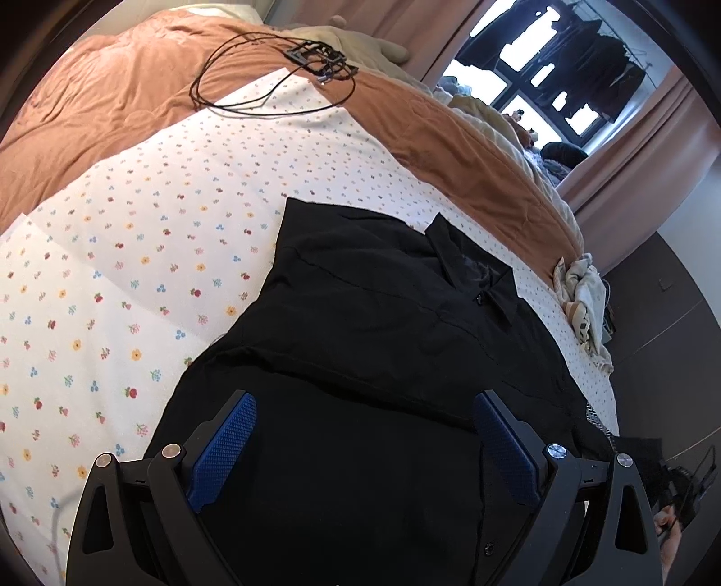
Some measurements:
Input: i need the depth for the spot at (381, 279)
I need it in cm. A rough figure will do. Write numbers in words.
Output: twenty-five centimetres
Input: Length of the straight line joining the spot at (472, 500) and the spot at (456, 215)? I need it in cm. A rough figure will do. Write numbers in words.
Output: forty-nine centimetres
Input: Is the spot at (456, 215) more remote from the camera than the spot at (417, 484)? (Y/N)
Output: Y
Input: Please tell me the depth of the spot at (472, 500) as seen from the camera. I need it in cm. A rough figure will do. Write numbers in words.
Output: eighteen centimetres
